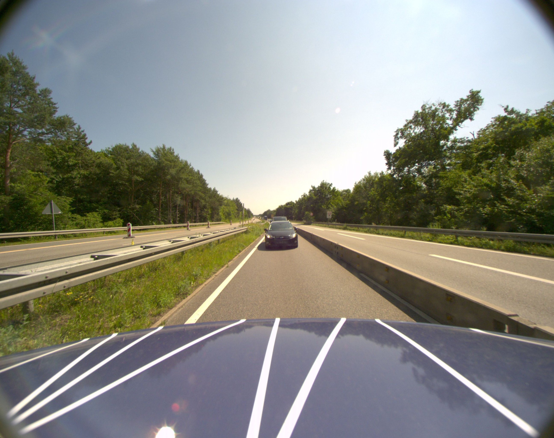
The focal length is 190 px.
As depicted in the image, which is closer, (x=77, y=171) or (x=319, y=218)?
(x=77, y=171)

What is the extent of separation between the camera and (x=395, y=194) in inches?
1251

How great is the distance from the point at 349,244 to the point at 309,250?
327cm

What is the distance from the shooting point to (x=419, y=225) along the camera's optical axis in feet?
67.9

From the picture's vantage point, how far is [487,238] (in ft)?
29.3

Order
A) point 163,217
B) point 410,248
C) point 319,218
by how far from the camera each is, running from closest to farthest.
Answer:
point 410,248, point 163,217, point 319,218

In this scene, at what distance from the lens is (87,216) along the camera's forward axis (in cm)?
2406

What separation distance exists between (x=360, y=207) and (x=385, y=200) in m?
6.64

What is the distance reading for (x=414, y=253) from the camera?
340 inches

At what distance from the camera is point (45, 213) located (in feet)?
47.6

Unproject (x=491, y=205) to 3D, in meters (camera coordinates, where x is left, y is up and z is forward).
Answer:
(-12.23, 0.90, 11.13)

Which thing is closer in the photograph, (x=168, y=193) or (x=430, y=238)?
(x=430, y=238)

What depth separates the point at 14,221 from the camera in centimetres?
1642

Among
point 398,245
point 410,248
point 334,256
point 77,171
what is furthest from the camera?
point 77,171

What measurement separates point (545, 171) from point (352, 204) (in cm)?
4223

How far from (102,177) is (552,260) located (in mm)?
40538

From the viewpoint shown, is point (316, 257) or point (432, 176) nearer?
point (316, 257)

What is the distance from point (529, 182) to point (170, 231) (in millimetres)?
31094

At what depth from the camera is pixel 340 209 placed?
174 feet

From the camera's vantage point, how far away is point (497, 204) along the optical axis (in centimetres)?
1103

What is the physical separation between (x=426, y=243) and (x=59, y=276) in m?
15.1

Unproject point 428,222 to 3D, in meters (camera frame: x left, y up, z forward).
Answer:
(-15.48, -0.18, 19.98)

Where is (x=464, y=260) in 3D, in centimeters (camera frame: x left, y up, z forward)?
(-684, -144, 712)
